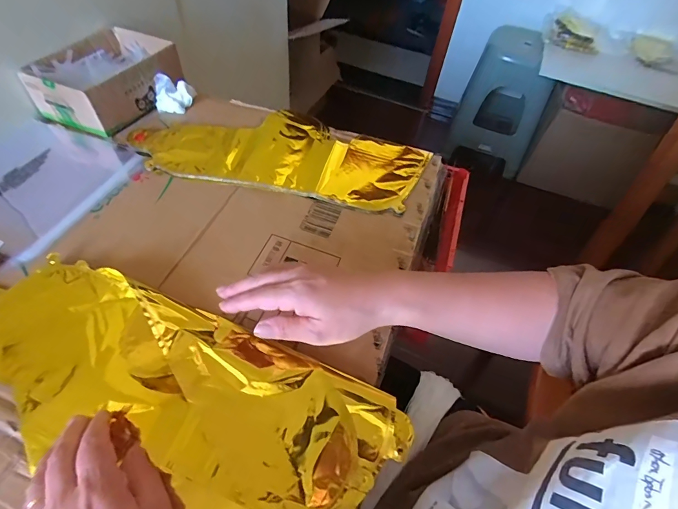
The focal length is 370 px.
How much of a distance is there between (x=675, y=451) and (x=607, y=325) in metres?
0.128

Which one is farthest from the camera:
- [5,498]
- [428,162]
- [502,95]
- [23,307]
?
[502,95]

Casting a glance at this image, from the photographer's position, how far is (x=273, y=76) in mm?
1407

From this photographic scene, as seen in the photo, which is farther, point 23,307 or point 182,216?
point 182,216

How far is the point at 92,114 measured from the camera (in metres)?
0.518

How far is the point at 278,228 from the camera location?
460mm

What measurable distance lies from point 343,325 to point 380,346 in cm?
8.8

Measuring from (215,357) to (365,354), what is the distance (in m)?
0.145

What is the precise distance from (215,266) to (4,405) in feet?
0.697

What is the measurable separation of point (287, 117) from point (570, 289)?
0.487m

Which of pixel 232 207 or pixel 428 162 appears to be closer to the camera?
pixel 232 207

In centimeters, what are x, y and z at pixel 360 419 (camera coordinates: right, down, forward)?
(1.9, 14.7, 33.1)

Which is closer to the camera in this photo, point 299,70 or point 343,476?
point 343,476

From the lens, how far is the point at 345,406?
13.20 inches

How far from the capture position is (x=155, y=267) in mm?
417

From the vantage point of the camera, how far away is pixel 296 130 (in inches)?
23.20

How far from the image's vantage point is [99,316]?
366 millimetres

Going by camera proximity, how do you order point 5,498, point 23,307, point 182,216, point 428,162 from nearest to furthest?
point 5,498 < point 23,307 < point 182,216 < point 428,162

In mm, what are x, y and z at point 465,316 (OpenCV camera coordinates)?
(112, 55, 329)

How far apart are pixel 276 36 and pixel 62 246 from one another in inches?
47.31

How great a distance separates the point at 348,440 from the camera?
1.054 feet

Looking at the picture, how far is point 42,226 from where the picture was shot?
0.595m

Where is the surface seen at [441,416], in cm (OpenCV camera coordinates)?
(15.0, 23.8, 54.5)
